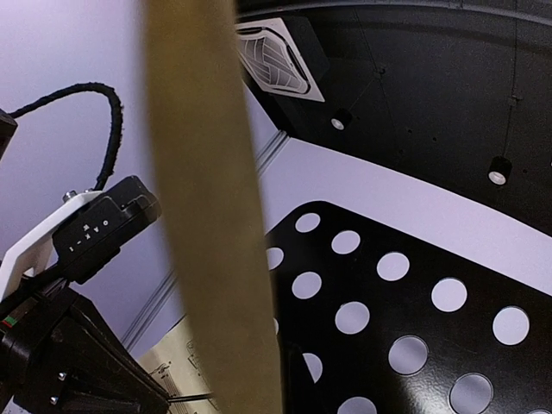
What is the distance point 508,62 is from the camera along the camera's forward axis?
4.955 ft

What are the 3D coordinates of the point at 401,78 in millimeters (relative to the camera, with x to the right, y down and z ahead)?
(1119, -1142, 2323)

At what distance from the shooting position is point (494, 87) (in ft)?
5.774

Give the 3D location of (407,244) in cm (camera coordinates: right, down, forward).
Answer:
(8.9, 2.7, 18.8)

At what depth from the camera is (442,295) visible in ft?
0.496

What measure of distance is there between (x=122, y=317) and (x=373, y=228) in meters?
0.737

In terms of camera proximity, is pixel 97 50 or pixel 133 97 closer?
pixel 97 50

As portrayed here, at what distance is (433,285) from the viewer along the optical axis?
0.158m

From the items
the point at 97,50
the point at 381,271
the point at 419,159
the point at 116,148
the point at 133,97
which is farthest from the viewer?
the point at 419,159

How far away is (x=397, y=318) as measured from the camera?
157 millimetres

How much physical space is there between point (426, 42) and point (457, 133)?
0.982m

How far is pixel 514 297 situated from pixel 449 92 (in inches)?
102.87

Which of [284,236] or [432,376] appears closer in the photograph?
[432,376]

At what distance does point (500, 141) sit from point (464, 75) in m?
0.756

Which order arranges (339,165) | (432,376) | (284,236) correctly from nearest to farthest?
(432,376)
(284,236)
(339,165)

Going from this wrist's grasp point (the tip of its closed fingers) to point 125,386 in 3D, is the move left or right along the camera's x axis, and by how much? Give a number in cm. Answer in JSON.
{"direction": "left", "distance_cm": 4.4}

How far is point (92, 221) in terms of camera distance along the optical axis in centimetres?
10.4

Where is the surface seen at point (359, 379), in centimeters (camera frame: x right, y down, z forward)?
(4.6, 9.8, 14.1)

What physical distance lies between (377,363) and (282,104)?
360.7cm

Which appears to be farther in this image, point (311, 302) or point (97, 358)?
point (311, 302)

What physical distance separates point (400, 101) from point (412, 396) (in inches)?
115.87

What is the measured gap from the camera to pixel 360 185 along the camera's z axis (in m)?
0.624

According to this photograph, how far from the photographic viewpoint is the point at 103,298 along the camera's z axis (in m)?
0.624

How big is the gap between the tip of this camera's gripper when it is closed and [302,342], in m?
0.089

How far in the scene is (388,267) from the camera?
184 millimetres

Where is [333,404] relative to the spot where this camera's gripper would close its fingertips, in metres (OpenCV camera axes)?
(0.030, 0.059, 0.044)

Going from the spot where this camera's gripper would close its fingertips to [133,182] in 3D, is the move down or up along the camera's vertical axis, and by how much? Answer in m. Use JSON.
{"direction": "up", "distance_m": 0.063}
